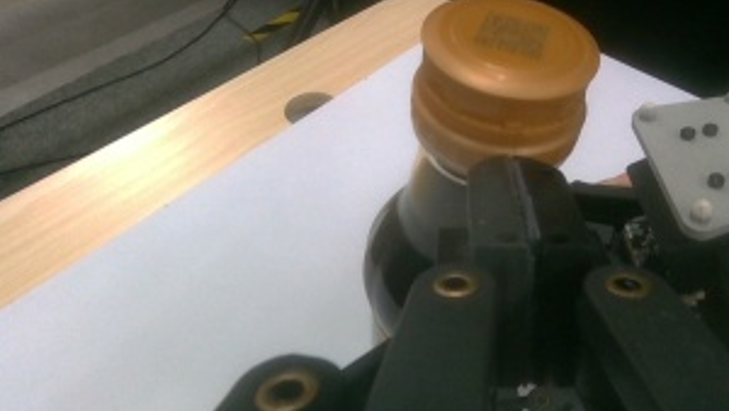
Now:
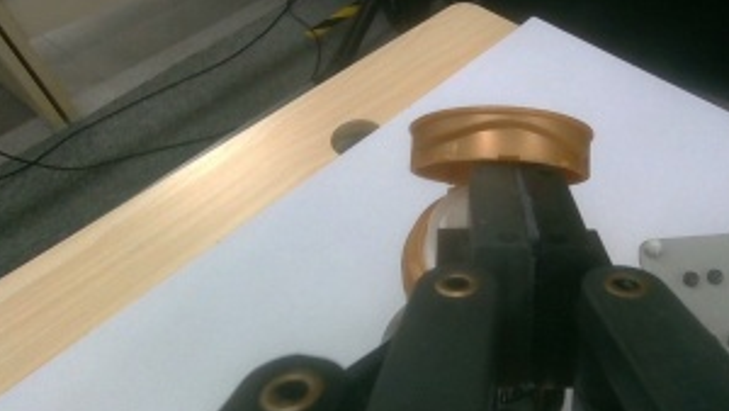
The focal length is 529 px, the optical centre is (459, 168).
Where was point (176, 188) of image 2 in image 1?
[114, 156]
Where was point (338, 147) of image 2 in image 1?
[292, 116]
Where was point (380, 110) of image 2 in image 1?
[334, 83]
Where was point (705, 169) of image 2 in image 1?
hidden
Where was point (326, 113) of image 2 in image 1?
[277, 86]
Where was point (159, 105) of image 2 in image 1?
[81, 109]
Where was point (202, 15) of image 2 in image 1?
[131, 18]
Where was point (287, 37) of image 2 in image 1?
[224, 42]
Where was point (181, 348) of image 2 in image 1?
[124, 311]
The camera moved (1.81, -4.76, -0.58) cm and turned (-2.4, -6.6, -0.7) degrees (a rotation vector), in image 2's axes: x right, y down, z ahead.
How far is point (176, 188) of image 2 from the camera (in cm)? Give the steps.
Same point in image 1: (114, 156)
Lens distortion: small
Without the rotation = (114, 156) rotated by (2.4, 6.6, 0.7) degrees = (195, 132)
Disparity in y = 132 − 188 = -56 px
Pixels from centre = 132 − 168 = -36 px
Depth = (focal length × move down − pixels from centre × move ahead) ÷ disparity = (529 × (-4.76) − (-36) × (-0.58)) ÷ (-56) = (-2518.04 − 20.88) ÷ (-56) = -2538.92 ÷ (-56) = 45.3 cm
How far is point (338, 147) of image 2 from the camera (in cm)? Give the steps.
Same point in image 1: (292, 116)
Lens distortion: small
Without the rotation = (292, 116) rotated by (2.4, 6.6, 0.7) degrees = (357, 94)
Disparity in y = 94 − 147 = -53 px
Pixels from centre = 94 − 168 = -74 px
Depth = (focal length × move down − pixels from centre × move ahead) ÷ disparity = (529 × (-4.76) − (-74) × (-0.58)) ÷ (-53) = (-2518.04 − 42.92) ÷ (-53) = -2560.96 ÷ (-53) = 48.3 cm
